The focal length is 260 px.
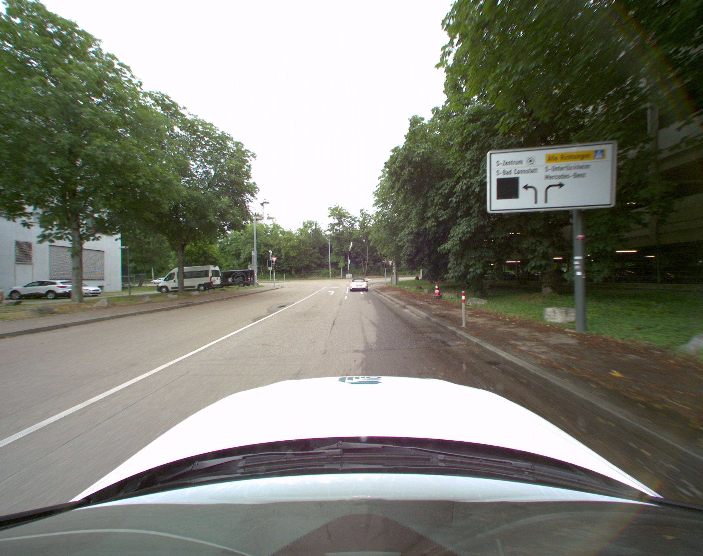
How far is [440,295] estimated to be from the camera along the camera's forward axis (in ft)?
48.5

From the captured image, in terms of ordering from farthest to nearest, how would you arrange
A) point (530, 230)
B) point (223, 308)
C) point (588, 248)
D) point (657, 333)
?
point (223, 308)
point (530, 230)
point (588, 248)
point (657, 333)

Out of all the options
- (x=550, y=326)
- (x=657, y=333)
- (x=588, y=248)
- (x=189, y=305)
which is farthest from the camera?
(x=189, y=305)

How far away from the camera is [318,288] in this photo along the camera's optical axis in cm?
3170

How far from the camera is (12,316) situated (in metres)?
9.81

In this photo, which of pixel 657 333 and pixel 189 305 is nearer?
pixel 657 333

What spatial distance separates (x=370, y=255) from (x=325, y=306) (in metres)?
53.5

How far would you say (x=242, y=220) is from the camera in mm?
19416

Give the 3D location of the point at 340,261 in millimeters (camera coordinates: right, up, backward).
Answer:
(-3759, 3477, -62505)

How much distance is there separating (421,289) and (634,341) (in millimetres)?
16440

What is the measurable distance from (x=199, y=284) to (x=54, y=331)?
17.7m

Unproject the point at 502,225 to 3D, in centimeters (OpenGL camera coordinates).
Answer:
(575, 198, -1038)

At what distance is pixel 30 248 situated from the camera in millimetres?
24144

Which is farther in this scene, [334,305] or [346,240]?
[346,240]

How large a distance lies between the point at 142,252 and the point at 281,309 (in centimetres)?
4085

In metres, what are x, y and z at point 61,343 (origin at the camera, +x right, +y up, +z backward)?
(-7.16, -1.59, -6.38)

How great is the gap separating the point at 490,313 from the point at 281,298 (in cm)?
1506

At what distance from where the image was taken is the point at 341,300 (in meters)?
17.3

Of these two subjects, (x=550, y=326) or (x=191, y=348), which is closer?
(x=191, y=348)

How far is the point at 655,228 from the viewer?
10503mm

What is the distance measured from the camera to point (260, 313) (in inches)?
445

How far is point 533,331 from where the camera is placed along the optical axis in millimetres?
6259

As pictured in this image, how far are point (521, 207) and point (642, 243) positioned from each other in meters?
10.2
